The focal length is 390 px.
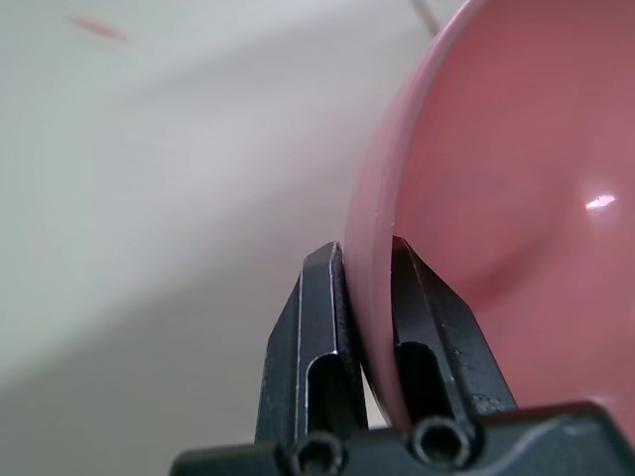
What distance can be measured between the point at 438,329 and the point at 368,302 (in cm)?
1.2

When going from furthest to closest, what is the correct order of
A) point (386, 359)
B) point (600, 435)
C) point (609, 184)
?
point (609, 184) > point (386, 359) > point (600, 435)

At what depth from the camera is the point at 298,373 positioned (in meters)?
0.06

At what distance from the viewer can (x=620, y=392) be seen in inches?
4.87

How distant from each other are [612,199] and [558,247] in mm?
27

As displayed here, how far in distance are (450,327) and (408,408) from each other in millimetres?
15

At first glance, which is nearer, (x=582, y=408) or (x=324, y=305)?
(x=582, y=408)

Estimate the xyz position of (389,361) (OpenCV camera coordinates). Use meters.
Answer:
(0.013, 0.020, 0.064)

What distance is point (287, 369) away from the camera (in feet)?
0.21

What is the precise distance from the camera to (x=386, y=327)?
0.07m

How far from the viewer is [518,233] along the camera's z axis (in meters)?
0.13

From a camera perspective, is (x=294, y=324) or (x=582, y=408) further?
(x=294, y=324)

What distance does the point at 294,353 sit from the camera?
0.212ft

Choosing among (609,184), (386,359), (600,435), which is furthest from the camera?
(609,184)

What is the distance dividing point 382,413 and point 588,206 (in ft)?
0.38

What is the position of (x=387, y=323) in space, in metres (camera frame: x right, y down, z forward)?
(0.013, 0.014, 0.065)

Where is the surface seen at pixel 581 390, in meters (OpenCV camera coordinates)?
(0.087, 0.049, 0.124)

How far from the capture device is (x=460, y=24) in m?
0.06

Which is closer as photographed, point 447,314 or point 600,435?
point 600,435

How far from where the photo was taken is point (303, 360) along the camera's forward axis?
0.203ft

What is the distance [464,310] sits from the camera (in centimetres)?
6.8

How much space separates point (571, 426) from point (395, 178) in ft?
0.14

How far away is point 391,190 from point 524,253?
3.39 inches
